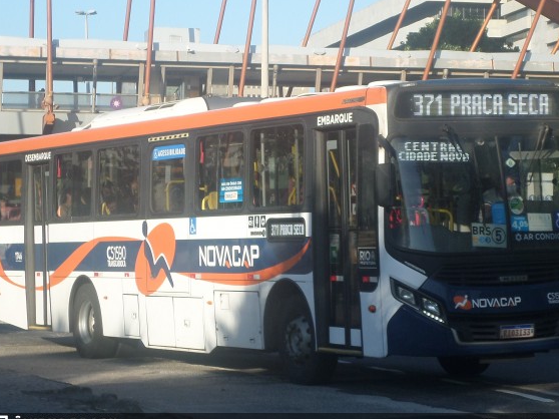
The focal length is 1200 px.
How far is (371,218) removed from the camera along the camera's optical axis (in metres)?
12.3

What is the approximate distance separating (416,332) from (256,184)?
3.08 m

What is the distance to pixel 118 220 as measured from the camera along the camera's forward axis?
55.2 feet

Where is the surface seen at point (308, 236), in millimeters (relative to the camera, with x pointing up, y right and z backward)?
(-289, 311, -13116)

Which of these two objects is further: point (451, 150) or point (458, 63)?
point (458, 63)

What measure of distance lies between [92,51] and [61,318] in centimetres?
3711

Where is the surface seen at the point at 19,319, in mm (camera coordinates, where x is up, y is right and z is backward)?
(-1746, -4139, -19199)

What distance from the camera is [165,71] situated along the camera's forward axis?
5740 centimetres

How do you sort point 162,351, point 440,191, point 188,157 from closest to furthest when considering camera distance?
point 440,191, point 188,157, point 162,351

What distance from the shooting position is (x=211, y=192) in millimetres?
14882

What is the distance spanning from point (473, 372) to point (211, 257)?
3.45 m

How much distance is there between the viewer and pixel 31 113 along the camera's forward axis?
50.8m

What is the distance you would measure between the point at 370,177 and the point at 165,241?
426 cm

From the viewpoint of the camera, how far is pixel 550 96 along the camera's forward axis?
12768 millimetres

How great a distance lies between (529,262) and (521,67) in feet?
160

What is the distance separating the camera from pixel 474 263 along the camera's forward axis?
1199 centimetres

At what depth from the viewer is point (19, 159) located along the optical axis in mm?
19689

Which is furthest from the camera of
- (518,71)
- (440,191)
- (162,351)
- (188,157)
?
(518,71)

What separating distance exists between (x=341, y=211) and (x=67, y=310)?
6742 mm

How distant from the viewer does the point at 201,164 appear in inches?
594

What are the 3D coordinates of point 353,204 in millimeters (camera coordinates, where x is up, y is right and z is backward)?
(47, 769, -12564)

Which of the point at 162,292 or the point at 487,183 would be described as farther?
the point at 162,292

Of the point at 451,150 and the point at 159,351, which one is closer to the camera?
the point at 451,150
